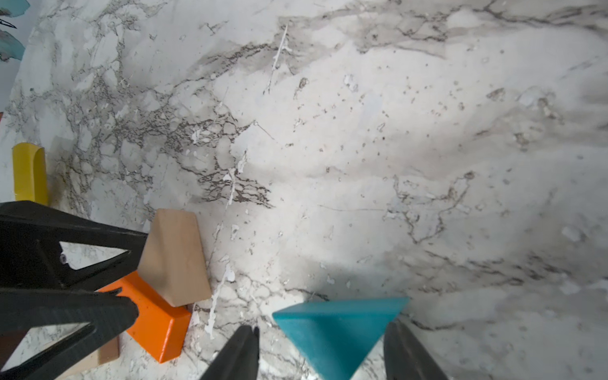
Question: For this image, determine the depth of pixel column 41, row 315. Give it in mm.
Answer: 111 mm

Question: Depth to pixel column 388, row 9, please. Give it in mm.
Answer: 146 mm

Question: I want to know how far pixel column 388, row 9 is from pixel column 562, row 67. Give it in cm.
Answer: 8.5 cm

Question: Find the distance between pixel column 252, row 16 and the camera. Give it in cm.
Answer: 19.4 cm

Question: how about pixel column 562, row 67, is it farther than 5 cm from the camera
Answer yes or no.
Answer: yes

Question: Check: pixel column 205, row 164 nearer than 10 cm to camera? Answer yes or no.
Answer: no

